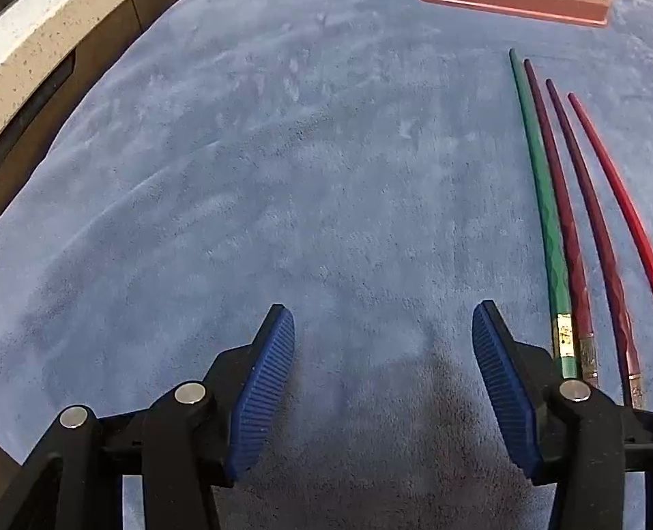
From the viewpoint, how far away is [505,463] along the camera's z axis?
141 millimetres

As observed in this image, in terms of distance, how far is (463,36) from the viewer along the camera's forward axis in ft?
0.87

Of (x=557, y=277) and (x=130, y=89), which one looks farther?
(x=130, y=89)

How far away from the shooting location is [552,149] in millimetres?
207

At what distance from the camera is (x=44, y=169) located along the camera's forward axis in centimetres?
22.2

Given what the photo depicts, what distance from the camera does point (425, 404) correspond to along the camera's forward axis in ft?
0.51

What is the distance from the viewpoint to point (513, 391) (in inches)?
3.22

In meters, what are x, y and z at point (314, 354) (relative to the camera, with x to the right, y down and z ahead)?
(-0.005, 0.036, 0.169)

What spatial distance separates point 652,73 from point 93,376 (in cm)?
43.6

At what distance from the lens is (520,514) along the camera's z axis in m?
0.13

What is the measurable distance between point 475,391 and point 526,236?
81mm

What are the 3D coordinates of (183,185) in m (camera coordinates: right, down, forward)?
(-0.076, -0.040, 0.212)

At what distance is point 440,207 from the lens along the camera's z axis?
0.20 metres

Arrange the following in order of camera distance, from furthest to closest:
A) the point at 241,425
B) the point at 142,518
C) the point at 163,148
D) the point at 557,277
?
the point at 163,148, the point at 557,277, the point at 142,518, the point at 241,425

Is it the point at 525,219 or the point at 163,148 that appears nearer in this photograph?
the point at 525,219

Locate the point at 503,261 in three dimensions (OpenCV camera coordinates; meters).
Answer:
(0.081, 0.000, 0.181)

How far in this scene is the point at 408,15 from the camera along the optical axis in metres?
0.28

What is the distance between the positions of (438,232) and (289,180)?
78 mm

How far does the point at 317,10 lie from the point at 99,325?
27.4cm

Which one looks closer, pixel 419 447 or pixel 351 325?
pixel 419 447

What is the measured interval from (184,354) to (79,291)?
0.07 m

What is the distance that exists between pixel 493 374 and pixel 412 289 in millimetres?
81

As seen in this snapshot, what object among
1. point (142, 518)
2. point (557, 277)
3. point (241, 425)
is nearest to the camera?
point (241, 425)
